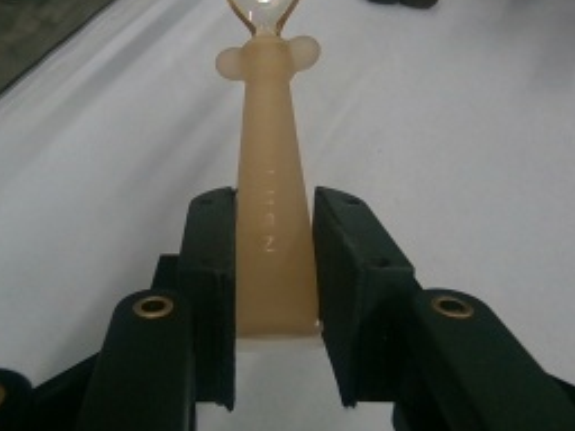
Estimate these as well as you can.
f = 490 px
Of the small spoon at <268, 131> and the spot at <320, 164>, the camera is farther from the spot at <320, 164>.
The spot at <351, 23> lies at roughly 22.2 centimetres from the camera.
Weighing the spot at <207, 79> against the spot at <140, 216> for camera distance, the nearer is the spot at <140, 216>.
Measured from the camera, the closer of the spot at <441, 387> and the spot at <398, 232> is the spot at <441, 387>.
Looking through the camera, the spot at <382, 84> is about 20.7 centimetres away.
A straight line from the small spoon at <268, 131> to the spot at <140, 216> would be 7.8 centimetres long.
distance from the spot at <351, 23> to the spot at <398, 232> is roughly 10.5 centimetres
